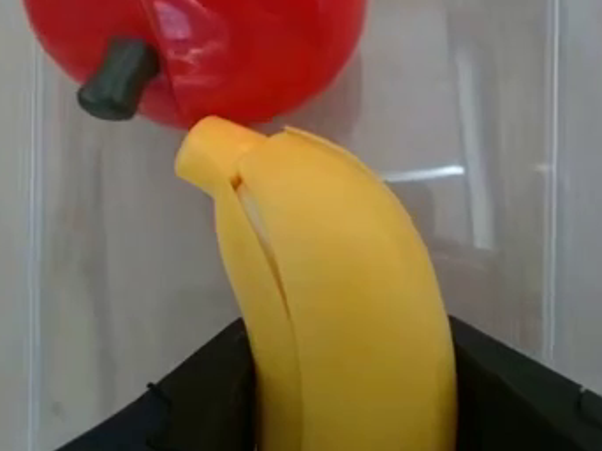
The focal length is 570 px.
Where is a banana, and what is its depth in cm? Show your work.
Position in the image: (328, 265)
Edges: (252, 346), (445, 314)
Size in pixels = √((445 − 252)² + (346 − 314)²) = 196 px
Actual size ≈ 2.9 cm
Depth = focal length × actual size / size in pixels = 570 × 2.9 / 196 = 8.4 cm
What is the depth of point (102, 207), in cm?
13.5
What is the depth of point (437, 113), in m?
0.125
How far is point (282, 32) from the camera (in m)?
0.091
